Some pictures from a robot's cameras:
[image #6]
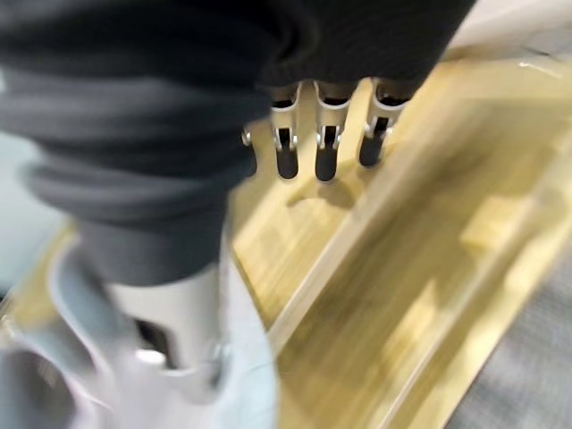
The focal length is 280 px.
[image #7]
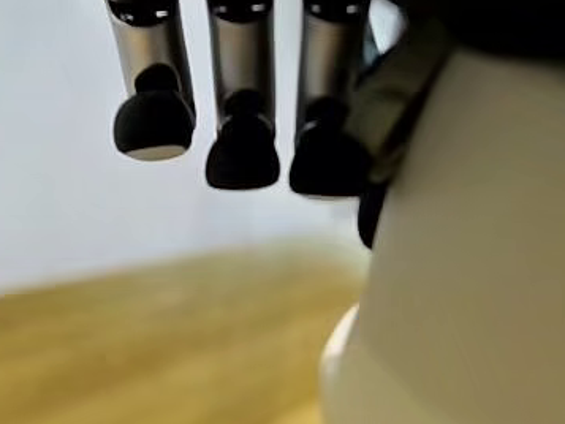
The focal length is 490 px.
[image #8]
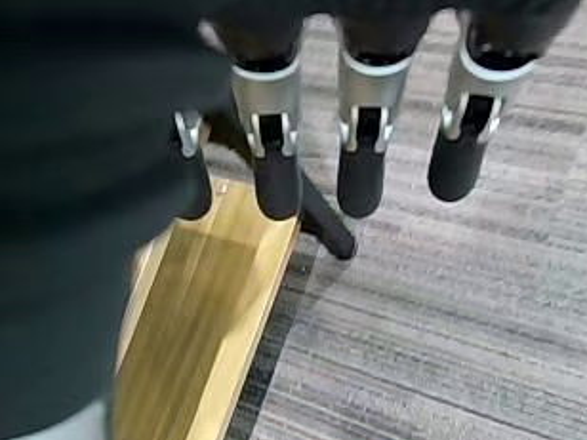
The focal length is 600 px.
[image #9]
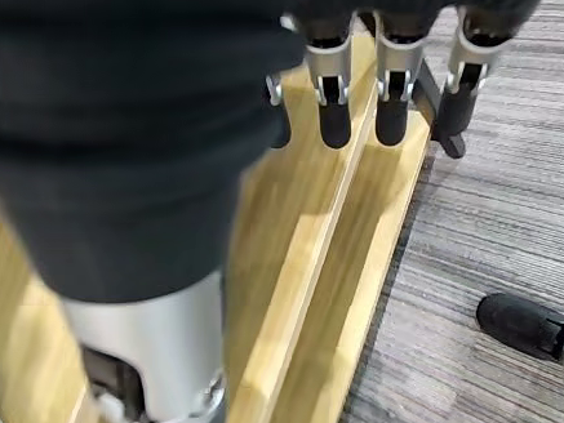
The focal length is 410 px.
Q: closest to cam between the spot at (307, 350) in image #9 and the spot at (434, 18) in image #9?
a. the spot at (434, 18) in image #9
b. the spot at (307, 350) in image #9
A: a. the spot at (434, 18) in image #9
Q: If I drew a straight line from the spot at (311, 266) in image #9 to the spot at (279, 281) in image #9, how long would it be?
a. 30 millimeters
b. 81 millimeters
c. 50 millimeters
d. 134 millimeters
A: a. 30 millimeters
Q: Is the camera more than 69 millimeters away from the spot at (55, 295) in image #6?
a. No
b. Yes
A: b. Yes
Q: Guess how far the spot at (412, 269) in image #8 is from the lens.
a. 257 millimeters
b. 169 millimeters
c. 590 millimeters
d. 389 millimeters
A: c. 590 millimeters
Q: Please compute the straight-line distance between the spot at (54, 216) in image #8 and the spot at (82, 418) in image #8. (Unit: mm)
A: 22 millimeters.
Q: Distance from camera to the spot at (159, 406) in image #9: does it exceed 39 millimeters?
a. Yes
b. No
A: a. Yes
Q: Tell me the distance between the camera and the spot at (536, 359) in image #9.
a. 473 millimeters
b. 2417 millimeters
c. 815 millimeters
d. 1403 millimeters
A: a. 473 millimeters
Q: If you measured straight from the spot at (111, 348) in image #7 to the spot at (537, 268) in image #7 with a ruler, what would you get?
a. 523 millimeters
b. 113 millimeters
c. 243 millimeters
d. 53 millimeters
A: b. 113 millimeters
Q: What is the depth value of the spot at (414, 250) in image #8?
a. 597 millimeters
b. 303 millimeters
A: a. 597 millimeters
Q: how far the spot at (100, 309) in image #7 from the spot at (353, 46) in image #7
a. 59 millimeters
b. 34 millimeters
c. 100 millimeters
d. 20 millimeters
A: c. 100 millimeters
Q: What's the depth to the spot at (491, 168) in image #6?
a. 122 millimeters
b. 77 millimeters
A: a. 122 millimeters
